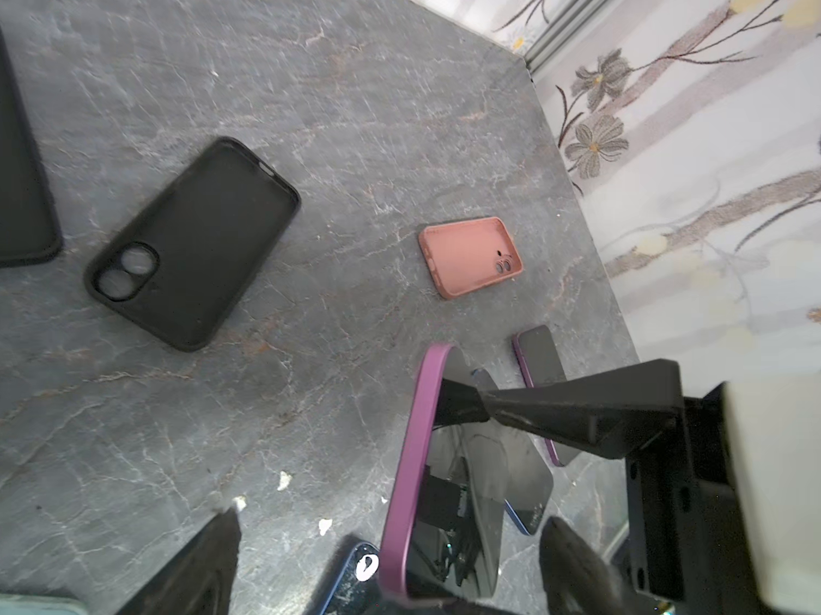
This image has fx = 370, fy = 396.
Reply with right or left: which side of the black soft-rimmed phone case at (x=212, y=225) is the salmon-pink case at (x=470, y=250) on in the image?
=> Right
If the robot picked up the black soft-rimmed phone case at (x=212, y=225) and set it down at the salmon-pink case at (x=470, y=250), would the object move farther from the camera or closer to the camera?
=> Farther
